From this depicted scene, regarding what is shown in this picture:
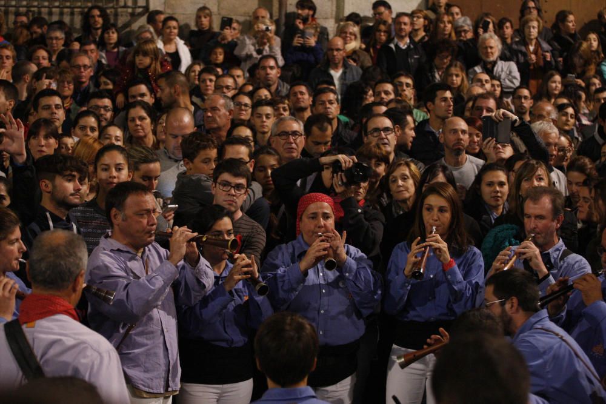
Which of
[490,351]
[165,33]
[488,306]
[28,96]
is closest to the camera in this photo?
[490,351]

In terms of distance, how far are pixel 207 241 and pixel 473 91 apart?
9736mm

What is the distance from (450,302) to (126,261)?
2490 mm

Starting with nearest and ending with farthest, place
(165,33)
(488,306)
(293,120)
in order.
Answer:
(488,306) < (293,120) < (165,33)

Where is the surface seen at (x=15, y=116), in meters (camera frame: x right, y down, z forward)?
(-2.81, -0.83, 17.03)

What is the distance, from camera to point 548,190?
38.0 feet

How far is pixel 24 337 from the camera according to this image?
687 cm

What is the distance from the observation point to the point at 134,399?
366 inches

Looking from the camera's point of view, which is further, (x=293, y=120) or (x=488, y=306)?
(x=293, y=120)

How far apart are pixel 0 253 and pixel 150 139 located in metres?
6.81

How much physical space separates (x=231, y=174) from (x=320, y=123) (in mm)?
3813

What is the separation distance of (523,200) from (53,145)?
379 centimetres

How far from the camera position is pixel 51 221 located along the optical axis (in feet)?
36.0

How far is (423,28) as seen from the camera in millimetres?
24906

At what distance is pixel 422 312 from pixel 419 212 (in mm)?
829

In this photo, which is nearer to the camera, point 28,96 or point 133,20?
point 28,96

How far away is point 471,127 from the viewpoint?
16.2m

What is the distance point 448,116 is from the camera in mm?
17437

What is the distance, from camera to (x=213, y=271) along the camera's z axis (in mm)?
10289

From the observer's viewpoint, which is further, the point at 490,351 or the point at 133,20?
the point at 133,20

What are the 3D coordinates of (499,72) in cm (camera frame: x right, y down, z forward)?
(257, -170, 2284)

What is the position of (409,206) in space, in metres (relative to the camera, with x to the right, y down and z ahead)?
(0.79, 0.03, 13.01)

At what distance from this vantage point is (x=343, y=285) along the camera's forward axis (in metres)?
10.9
